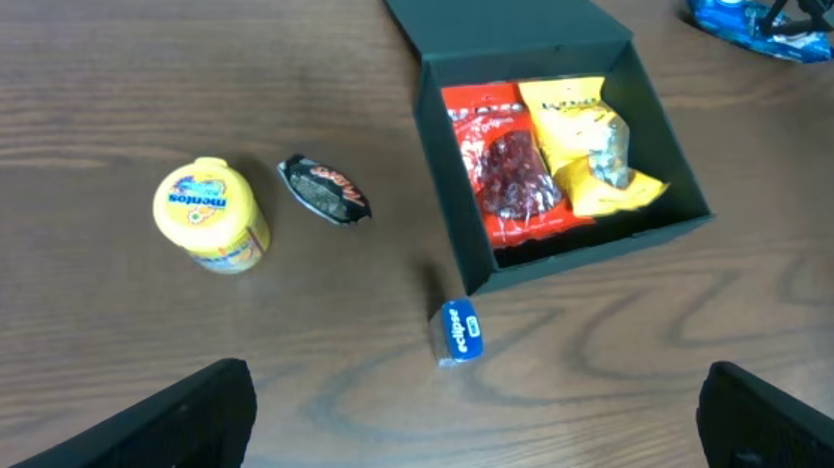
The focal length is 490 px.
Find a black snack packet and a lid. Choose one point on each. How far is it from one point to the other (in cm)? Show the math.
Black snack packet: at (322, 189), depth ≈ 39.2 cm
Lid: at (205, 205), depth ≈ 29.4 cm
Offset in the image plane ≈ 4.4 cm
Depth offset = 39.2 - 29.4 = 9.8 cm
Distance = √(offset in the image plane² + depth offset²) = √(4.4² + 9.8²) = 10.7 cm
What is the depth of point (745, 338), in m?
0.448
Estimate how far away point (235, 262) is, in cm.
34.1
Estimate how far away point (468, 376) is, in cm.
38.2
